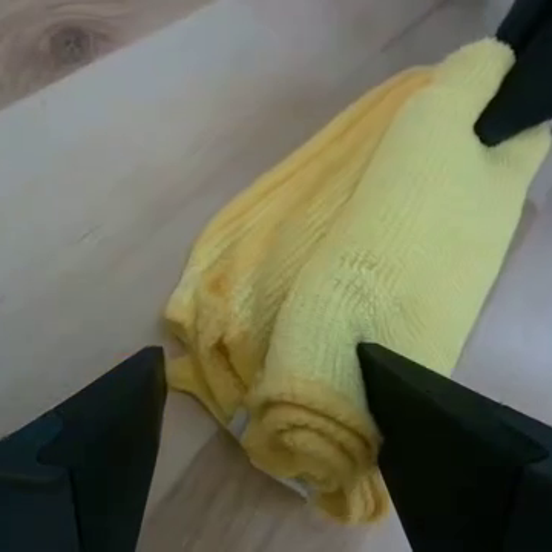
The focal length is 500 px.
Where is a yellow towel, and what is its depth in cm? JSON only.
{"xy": [374, 292], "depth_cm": 11.5}
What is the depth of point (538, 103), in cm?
15.7
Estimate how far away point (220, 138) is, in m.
0.136
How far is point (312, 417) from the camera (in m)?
0.097
